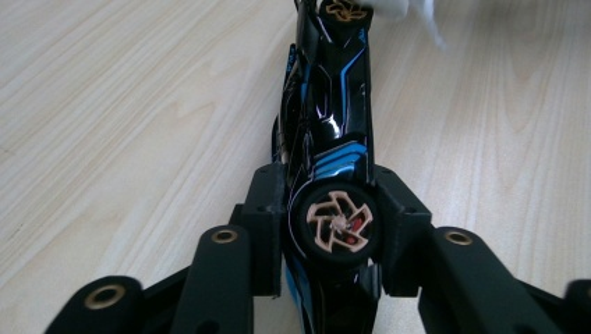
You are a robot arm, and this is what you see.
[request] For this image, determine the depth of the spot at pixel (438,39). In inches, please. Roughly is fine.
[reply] 8 in
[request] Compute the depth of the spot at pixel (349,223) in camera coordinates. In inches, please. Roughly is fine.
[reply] 3 in
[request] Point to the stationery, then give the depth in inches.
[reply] no stationery visible
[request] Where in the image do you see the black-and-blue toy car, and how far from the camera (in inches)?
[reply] (331,132), 4 in
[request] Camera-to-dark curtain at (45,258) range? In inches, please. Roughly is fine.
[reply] dark curtain not found
